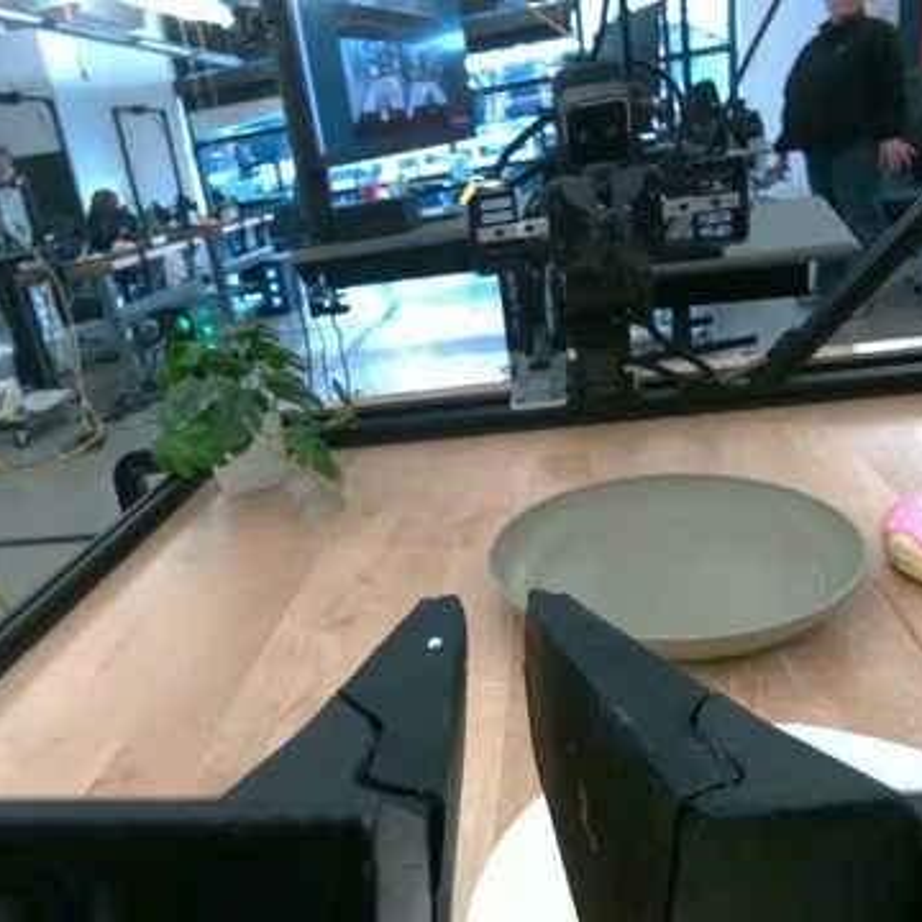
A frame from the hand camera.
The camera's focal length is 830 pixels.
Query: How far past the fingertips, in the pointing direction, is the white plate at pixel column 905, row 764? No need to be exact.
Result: 14 cm.
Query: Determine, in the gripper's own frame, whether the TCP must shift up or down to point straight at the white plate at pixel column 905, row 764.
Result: Down.
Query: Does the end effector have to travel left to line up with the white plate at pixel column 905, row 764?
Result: No.
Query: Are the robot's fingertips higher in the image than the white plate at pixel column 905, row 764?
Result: Yes.
